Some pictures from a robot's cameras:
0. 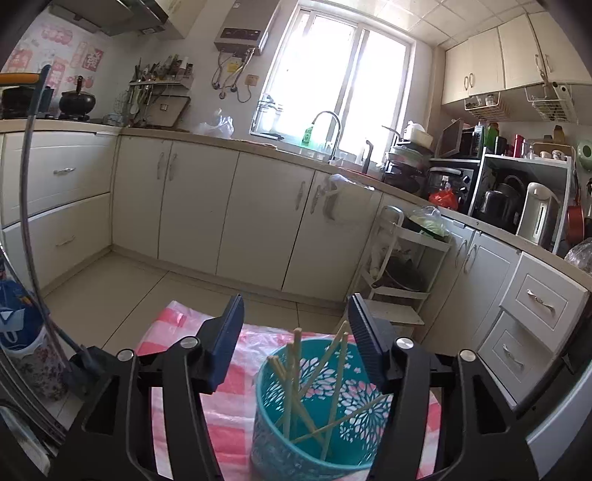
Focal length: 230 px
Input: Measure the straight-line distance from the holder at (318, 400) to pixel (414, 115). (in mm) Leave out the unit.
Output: 1983
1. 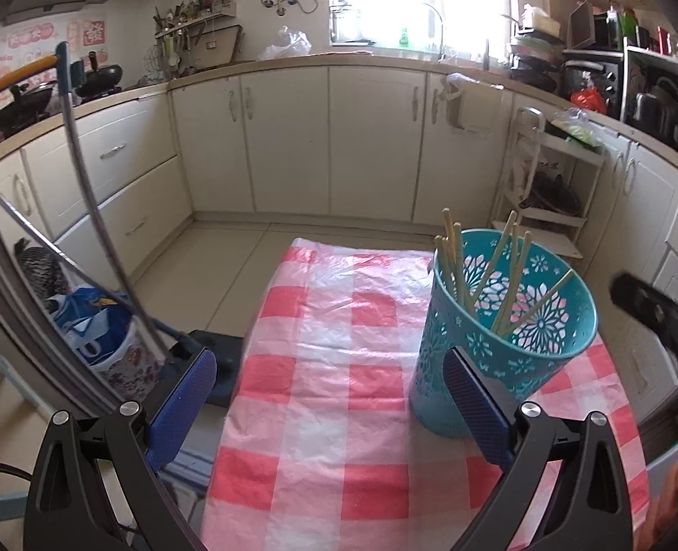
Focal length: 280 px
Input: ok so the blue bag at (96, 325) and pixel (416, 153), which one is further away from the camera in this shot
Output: pixel (416, 153)
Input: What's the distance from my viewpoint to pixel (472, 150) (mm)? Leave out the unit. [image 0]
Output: 1045
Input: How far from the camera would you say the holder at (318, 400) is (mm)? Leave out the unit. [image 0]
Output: 200
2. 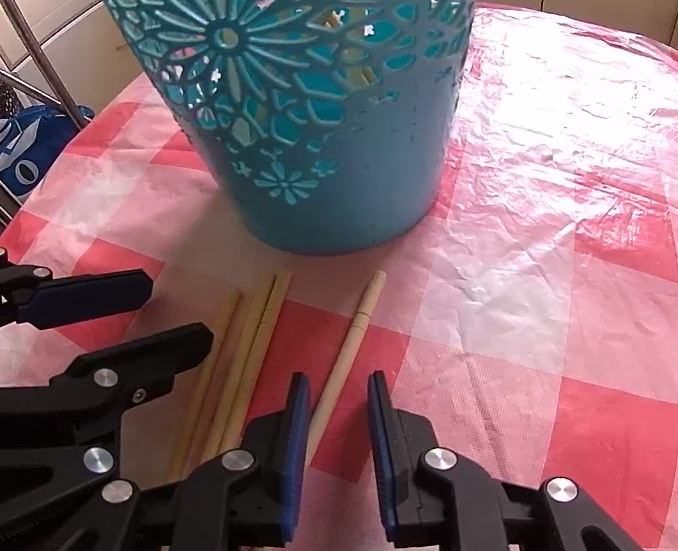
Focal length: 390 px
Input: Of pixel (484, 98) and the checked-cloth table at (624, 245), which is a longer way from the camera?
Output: pixel (484, 98)
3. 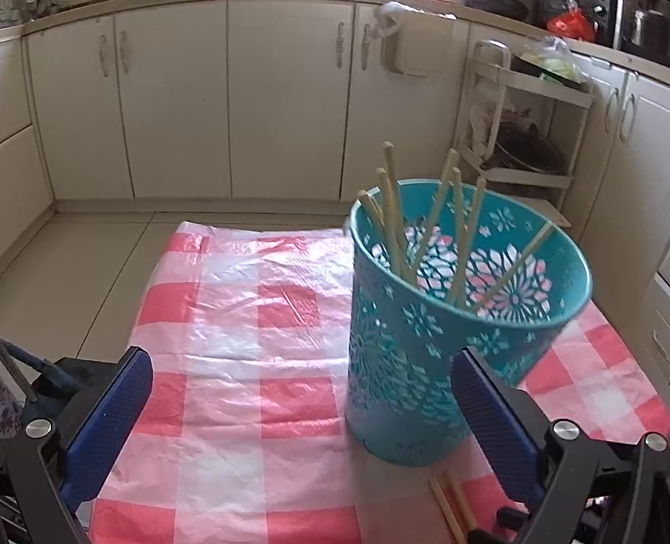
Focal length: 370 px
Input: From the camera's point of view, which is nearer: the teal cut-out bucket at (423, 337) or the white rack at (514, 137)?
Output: teal cut-out bucket
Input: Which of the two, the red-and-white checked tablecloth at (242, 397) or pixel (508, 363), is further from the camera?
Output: red-and-white checked tablecloth at (242, 397)
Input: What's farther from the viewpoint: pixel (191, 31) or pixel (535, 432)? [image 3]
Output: pixel (191, 31)
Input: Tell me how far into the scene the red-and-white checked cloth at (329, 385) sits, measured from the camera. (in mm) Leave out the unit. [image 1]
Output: 275
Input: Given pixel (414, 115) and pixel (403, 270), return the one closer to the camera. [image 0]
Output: pixel (403, 270)
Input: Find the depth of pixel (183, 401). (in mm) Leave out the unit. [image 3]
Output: 254
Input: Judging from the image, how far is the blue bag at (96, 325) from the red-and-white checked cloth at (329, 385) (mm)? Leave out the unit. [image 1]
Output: 480
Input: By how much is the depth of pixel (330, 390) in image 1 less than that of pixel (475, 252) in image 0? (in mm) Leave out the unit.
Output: 527
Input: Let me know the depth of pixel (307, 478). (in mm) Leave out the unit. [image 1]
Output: 197
